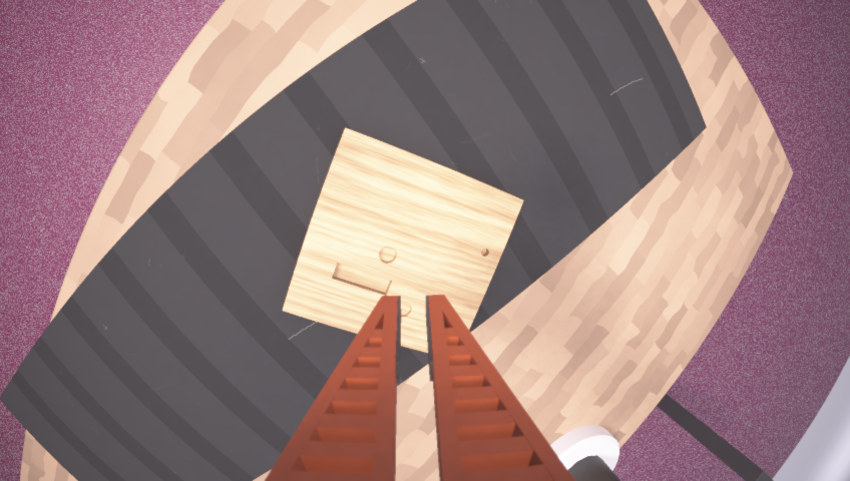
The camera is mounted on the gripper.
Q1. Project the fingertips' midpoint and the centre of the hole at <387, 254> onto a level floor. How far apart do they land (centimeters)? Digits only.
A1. 2.3

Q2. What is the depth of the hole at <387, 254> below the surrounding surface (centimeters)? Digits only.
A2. 0.5

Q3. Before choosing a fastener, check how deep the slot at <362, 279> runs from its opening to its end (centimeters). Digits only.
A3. 0.7

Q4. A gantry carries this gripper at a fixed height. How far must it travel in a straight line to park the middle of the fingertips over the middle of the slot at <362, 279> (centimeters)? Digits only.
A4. 3.7

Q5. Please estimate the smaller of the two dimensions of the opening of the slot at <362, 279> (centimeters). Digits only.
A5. 1.1

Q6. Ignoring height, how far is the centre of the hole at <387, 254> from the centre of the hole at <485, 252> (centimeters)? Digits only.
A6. 6.4

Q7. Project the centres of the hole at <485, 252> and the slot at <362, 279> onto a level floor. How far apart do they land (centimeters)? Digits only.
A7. 8.2

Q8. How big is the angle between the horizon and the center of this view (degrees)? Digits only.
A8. 73

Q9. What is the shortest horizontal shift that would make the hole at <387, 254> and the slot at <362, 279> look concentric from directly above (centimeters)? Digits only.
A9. 2.3

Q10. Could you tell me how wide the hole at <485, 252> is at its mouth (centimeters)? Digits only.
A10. 0.6

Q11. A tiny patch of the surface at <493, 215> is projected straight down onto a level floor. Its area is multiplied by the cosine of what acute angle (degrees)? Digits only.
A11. 0

